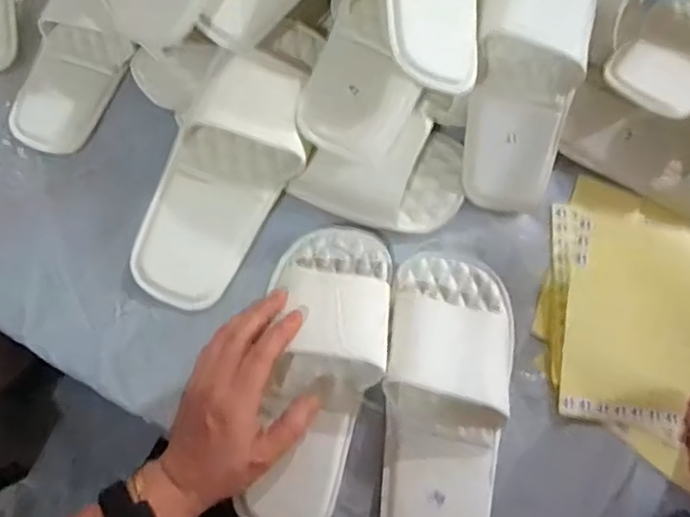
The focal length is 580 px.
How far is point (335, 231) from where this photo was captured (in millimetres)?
509

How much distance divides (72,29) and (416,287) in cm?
40.9

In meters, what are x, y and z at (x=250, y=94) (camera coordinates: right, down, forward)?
(-0.081, -0.139, 0.471)

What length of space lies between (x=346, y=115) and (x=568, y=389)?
0.290m

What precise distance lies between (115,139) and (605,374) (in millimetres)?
473

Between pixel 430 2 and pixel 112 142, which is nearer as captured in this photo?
pixel 430 2

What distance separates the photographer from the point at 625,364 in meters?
0.513

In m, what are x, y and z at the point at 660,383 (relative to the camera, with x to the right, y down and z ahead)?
(0.249, 0.096, 0.507)

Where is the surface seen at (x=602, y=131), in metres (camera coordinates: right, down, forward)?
(0.228, -0.116, 0.534)

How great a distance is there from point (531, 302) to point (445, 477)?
0.158m

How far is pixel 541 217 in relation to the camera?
535 millimetres

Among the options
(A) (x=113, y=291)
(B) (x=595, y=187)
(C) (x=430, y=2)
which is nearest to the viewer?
(C) (x=430, y=2)

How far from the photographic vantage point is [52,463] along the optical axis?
106.1cm

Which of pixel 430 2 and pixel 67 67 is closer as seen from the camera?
pixel 430 2

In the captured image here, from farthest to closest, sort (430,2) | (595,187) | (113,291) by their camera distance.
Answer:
(595,187) > (113,291) > (430,2)

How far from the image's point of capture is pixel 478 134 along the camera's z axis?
507 mm

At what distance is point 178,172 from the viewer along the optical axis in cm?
48.4

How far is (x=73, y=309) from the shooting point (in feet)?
1.607

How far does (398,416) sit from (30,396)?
901 millimetres

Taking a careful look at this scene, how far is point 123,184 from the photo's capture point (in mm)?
507

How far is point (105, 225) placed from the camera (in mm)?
501

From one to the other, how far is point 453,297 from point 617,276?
0.497ft
